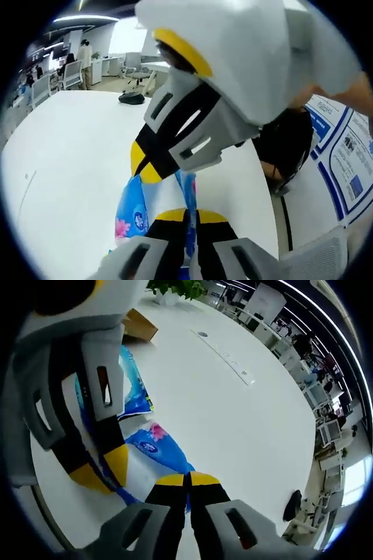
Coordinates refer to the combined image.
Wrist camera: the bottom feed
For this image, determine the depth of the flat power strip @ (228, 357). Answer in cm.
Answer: 35.0
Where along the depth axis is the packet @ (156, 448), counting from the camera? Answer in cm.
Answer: 13.4
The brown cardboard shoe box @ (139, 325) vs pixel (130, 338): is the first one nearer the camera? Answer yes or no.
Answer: Yes.
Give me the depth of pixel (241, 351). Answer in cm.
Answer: 41.0
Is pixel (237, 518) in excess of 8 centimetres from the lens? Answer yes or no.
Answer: No.
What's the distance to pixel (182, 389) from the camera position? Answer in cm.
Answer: 23.7
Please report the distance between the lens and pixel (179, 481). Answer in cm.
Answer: 8.8
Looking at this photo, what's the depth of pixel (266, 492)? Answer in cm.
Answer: 19.3
